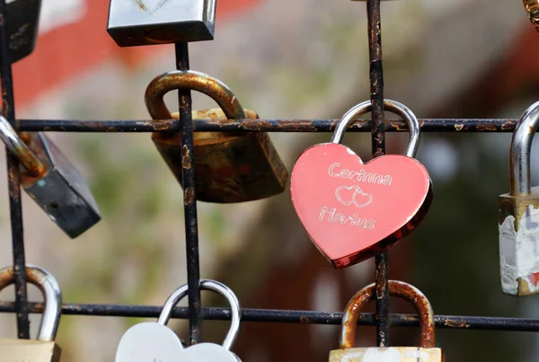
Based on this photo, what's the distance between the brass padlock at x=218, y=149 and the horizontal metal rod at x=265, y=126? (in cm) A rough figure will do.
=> roughly 3 centimetres
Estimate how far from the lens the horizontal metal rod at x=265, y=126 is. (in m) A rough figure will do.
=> roughly 0.28 metres
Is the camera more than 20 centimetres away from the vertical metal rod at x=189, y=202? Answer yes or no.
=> yes
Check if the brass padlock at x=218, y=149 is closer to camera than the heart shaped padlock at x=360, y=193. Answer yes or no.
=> no
